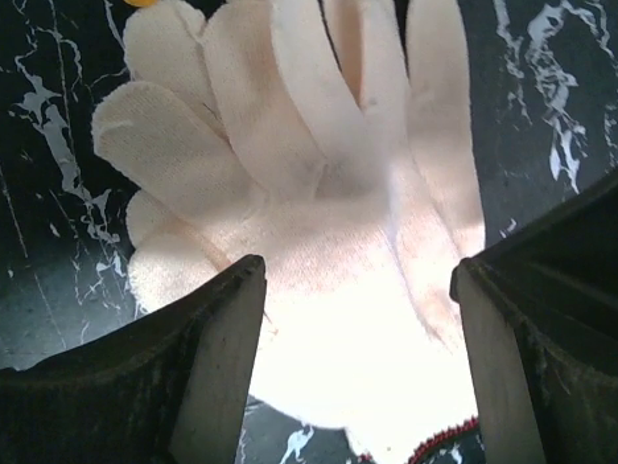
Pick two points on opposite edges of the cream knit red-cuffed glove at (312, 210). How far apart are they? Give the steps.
Actual size ≈ 14.3 cm
Edge pixels: (126, 228), (479, 194)
Apparent size = √((479 − 126)² + (228 − 194)²) = 355 px
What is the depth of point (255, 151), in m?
0.181
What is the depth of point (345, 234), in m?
0.184
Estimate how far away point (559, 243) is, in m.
0.151
